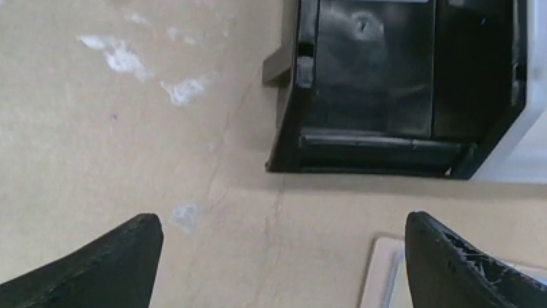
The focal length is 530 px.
The left-right offset of the three-compartment tray at x=365, y=151 with respect to the end effector is 1.5 inches right.
To be level with the three-compartment tray at x=365, y=151, the gripper must still advance 3.9 inches.
